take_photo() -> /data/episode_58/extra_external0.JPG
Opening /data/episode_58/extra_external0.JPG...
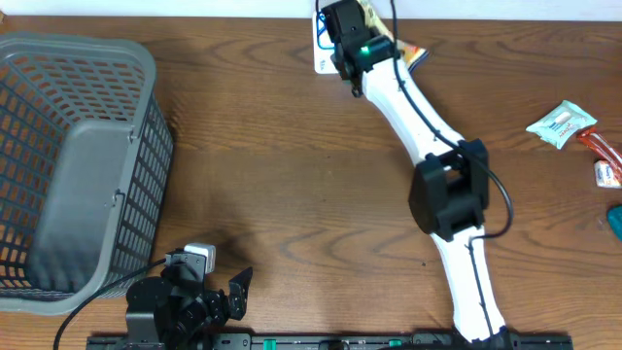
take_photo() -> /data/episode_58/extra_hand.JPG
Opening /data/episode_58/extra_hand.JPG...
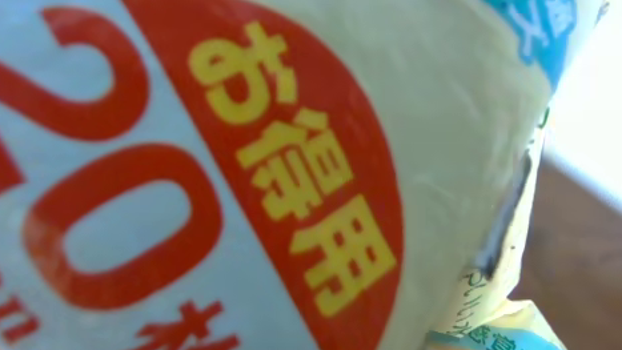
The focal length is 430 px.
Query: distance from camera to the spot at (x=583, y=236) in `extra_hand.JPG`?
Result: Around 15.4 inches.
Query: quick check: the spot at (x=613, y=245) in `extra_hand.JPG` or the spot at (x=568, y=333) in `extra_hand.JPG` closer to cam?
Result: The spot at (x=568, y=333) in `extra_hand.JPG`.
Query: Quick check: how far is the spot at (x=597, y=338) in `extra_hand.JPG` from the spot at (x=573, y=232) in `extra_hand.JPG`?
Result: Around 3.9 inches.
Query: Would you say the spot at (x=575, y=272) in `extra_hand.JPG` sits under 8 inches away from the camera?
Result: No.
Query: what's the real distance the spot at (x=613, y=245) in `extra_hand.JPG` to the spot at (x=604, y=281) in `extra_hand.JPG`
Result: Around 1.6 inches.
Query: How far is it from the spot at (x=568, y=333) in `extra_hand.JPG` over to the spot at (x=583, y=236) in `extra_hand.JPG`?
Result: Around 3.4 inches.
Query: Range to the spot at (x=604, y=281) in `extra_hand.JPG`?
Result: Around 15.9 inches.
